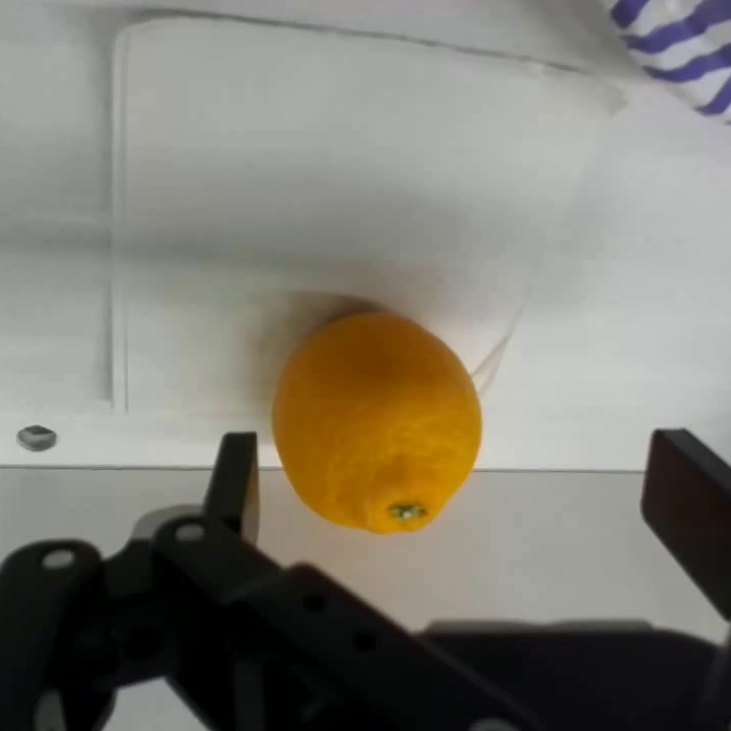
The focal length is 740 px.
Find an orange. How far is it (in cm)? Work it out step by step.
Position in the image: (376, 414)
Edge pixels: (291, 357), (456, 488)
Apparent span = √((456 - 291)² + (488 - 357)²) = 211 px
Actual span ≈ 5.9 cm
Distance from the camera = focal length · actual span / apparent span = 740 · 5.9 / 211 = 20.7 cm
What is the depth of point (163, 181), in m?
0.20
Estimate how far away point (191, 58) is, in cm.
17.5
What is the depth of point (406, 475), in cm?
19.1
